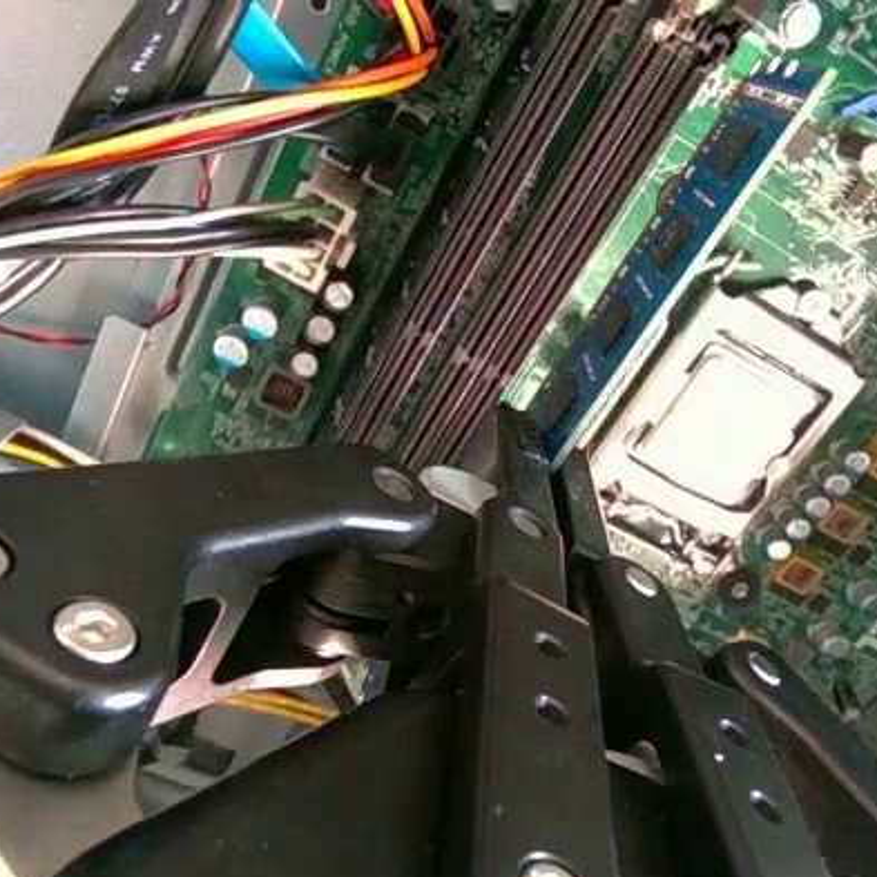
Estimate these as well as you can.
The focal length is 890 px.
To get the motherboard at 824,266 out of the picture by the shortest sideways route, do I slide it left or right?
right

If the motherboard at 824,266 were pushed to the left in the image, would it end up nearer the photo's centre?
yes

